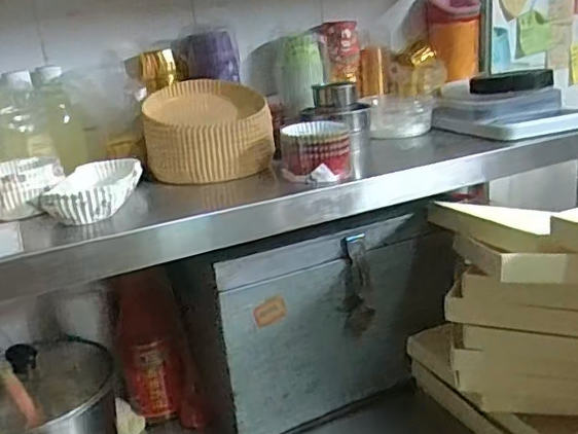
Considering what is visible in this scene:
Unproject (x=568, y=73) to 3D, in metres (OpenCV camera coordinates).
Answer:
(0.508, -0.261, 1.098)

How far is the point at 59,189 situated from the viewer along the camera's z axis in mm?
622

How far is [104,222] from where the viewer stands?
1.925 ft

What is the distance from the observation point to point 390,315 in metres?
0.763

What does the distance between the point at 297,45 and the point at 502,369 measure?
1.619 feet

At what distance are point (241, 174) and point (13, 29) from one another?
1.083 feet

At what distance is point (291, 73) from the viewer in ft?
2.775

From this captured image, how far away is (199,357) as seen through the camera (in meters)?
0.797

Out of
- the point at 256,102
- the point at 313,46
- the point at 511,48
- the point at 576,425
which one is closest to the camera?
the point at 576,425

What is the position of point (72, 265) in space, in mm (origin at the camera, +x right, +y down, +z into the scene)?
(-285, 64, 797)

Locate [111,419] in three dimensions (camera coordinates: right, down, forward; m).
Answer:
(-0.207, 0.236, 0.704)

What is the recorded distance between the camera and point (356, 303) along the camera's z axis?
29.04 inches

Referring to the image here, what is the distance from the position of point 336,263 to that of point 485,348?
195mm

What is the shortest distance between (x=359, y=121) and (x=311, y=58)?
122mm

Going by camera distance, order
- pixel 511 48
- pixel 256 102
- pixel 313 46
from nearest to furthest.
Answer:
pixel 256 102 → pixel 313 46 → pixel 511 48

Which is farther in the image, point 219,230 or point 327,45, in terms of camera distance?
point 327,45

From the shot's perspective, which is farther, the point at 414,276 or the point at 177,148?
the point at 414,276

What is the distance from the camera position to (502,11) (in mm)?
1040

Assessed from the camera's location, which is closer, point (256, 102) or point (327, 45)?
point (256, 102)

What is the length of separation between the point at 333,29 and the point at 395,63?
0.134 metres

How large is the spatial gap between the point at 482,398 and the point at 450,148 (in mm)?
351

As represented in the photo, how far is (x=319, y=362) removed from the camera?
2.445 feet

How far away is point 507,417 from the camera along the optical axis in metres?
0.629
